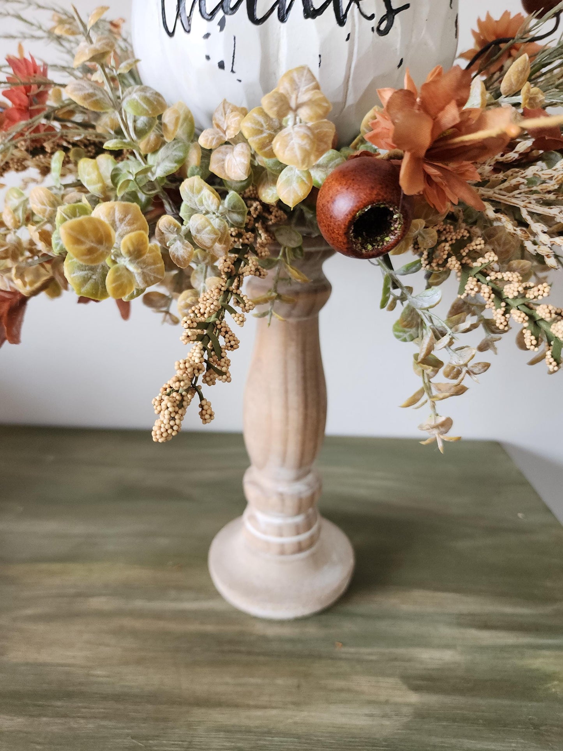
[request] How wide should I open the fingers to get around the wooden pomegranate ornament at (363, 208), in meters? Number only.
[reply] 0.049
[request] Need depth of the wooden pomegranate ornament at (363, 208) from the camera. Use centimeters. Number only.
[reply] 33.0
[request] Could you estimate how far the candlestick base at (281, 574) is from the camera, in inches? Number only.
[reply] 22.6
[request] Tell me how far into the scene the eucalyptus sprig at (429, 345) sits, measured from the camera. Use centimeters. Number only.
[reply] 39.5
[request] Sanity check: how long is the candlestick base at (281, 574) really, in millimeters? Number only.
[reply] 112
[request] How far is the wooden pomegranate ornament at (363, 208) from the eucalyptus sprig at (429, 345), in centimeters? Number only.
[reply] 9.8
